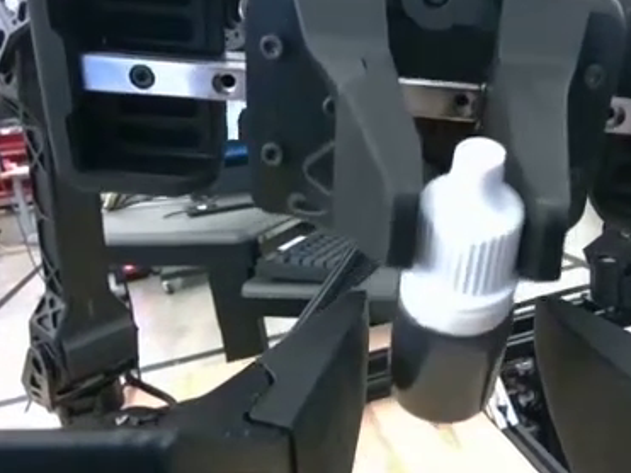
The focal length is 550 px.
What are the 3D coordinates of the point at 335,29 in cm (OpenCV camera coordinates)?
(0.4, -4.3, 11.3)

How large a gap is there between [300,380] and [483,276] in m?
0.027

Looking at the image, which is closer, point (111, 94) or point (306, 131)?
point (306, 131)

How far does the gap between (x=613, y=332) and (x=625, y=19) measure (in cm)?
8.3

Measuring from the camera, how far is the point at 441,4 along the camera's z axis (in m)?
0.139

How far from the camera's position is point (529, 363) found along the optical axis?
597 mm

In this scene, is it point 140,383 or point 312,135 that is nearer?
point 312,135

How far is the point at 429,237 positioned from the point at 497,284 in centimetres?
1.1

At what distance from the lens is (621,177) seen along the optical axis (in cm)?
15.1

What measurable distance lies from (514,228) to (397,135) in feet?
0.078

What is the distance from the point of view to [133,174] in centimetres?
15.6

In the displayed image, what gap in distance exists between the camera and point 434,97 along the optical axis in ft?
0.454

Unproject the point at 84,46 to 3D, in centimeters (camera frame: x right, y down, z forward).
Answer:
(-5.7, -4.8, 14.7)

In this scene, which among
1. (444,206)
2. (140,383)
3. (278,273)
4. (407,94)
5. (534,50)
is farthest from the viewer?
(278,273)

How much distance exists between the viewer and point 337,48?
10.9 cm

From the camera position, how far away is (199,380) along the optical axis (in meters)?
0.689

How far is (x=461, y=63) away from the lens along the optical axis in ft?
0.462

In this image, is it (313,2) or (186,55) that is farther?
(186,55)

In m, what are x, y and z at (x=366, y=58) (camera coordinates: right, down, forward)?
(0.010, -0.034, 0.105)

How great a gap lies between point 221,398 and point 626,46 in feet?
0.435

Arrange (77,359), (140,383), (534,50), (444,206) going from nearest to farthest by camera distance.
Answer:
(444,206) < (534,50) < (77,359) < (140,383)

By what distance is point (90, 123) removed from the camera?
155mm

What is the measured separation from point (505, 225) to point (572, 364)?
0.031m
